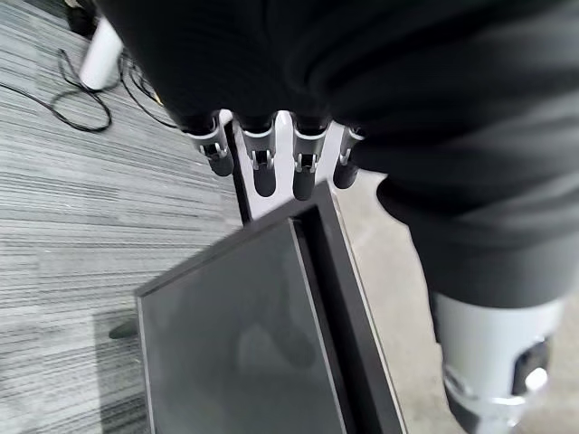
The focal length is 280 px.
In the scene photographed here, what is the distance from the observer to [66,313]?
0.55 meters

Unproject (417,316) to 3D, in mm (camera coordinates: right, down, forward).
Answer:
(89, 59, 199)

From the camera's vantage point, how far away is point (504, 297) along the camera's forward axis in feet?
0.21

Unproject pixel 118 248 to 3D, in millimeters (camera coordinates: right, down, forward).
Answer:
(-411, 33, 663)

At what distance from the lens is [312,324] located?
9.62 inches

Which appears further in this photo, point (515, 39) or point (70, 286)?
point (70, 286)

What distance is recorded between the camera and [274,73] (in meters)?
0.06

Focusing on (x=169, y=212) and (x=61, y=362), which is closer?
(x=61, y=362)

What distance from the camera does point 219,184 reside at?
0.95m

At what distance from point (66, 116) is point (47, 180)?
0.18 metres

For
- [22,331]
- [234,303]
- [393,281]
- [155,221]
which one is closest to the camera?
[393,281]

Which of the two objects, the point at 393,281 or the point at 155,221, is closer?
the point at 393,281

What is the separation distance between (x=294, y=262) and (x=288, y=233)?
0.094ft

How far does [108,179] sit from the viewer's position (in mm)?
693

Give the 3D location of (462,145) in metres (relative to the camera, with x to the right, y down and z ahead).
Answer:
(0.030, -0.016, 0.049)

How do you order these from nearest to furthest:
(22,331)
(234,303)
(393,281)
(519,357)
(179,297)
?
(519,357)
(393,281)
(234,303)
(179,297)
(22,331)

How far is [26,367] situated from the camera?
0.48m

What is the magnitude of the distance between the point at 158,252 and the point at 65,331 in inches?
9.95

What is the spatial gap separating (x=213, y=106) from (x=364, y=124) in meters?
0.04

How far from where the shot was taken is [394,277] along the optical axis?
21.0cm

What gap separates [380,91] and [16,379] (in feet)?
2.29

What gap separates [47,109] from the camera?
637 millimetres
